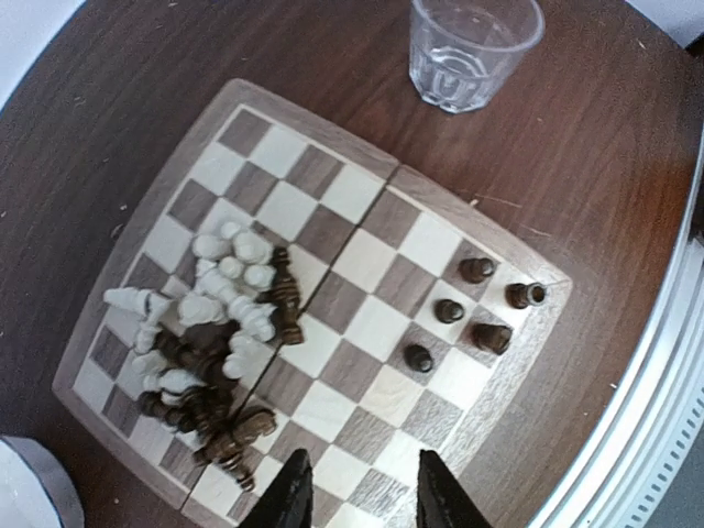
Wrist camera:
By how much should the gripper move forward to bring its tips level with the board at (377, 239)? That'd be 152 millimetres.
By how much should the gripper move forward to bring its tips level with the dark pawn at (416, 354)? That'd be 111 millimetres.
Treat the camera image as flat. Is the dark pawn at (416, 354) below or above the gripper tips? The dark pawn at (416, 354) appears above the gripper tips in the camera image.
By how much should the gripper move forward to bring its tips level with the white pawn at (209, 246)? That'd be 121 millimetres.
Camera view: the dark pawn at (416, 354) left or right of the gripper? Right, as far as I can tell.
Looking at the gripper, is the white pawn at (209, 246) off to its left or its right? The white pawn at (209, 246)? left.
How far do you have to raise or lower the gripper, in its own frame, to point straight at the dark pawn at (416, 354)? It's 43 millimetres down in the gripper's frame.
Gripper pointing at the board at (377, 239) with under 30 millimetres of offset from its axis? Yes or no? yes
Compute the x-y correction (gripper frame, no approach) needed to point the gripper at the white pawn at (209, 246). It's 88 millimetres left and 20 millimetres up.
